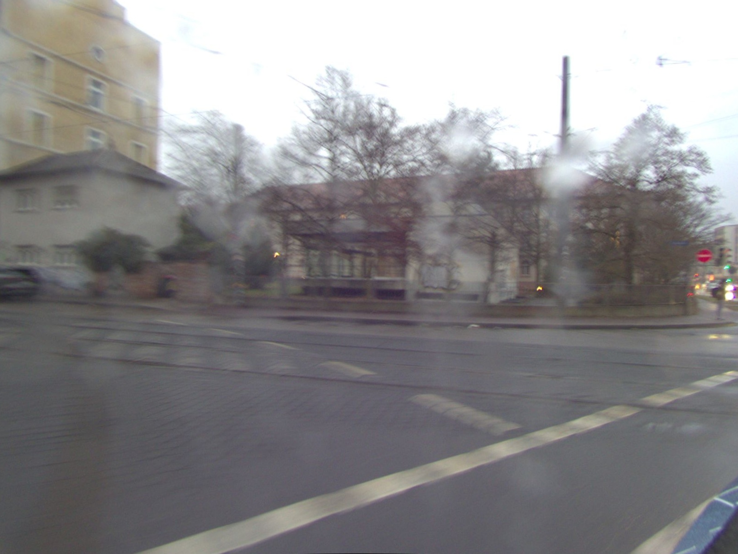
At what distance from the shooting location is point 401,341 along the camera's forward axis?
412 inches

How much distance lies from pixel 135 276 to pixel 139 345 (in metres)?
14.9

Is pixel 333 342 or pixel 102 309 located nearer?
pixel 333 342

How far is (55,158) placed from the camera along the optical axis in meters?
27.5

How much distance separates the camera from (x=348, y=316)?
52.0ft

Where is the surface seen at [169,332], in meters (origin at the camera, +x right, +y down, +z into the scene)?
(-4.86, 1.31, 11.09)

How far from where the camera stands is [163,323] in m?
12.9

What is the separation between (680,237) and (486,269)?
9329mm

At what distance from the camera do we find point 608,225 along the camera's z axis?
80.6 ft

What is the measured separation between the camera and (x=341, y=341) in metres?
10.4

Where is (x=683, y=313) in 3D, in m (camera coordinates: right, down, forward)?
(14.72, 1.65, 21.71)

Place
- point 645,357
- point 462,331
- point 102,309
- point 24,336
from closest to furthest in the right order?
1. point 645,357
2. point 24,336
3. point 462,331
4. point 102,309

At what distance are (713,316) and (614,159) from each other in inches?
326

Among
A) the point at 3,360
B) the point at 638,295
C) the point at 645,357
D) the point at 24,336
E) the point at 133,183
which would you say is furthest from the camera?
the point at 133,183

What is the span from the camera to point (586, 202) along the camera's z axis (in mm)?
21446

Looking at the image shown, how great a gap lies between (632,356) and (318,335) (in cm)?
674

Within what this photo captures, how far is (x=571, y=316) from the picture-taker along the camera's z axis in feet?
58.3

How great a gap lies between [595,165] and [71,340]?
2109 cm

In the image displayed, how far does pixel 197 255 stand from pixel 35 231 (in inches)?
388

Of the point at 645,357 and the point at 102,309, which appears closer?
the point at 645,357

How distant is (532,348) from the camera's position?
32.0ft

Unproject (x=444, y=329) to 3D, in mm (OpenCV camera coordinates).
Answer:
(2232, 1496, 13584)
